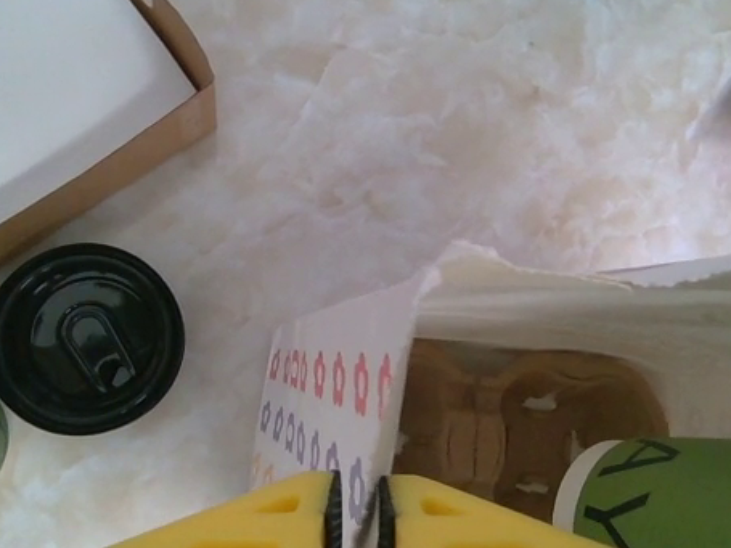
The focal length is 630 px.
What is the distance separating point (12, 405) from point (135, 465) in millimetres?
70

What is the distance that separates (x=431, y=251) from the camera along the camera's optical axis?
0.378 metres

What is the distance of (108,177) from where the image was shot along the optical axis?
314mm

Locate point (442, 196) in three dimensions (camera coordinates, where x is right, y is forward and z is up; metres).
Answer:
(0.047, 0.385, 0.047)

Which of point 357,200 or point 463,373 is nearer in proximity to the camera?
point 463,373

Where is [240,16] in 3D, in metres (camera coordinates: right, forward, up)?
(-0.075, 0.376, 0.154)

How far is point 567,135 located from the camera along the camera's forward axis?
41.1cm

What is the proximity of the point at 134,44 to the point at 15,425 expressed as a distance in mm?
206

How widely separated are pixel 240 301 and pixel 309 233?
0.055 metres

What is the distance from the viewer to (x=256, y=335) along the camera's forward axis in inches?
13.70

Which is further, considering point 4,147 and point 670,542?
point 4,147

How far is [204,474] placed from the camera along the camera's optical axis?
33.1cm

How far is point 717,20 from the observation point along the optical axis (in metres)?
0.453

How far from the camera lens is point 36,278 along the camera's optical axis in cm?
29.4

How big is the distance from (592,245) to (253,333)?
218 mm

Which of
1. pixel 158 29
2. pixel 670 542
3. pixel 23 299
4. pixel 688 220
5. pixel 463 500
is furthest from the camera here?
pixel 688 220

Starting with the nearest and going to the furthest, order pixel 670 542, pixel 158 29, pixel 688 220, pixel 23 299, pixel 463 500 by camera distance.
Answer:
pixel 463 500 < pixel 670 542 < pixel 23 299 < pixel 158 29 < pixel 688 220

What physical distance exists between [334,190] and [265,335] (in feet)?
0.306

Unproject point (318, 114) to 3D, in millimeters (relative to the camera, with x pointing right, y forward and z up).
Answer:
(-28, 376, 95)

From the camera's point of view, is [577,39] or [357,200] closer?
[357,200]

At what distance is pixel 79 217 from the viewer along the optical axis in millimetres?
336

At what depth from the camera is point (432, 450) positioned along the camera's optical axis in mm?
324

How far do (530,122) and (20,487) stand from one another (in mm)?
358
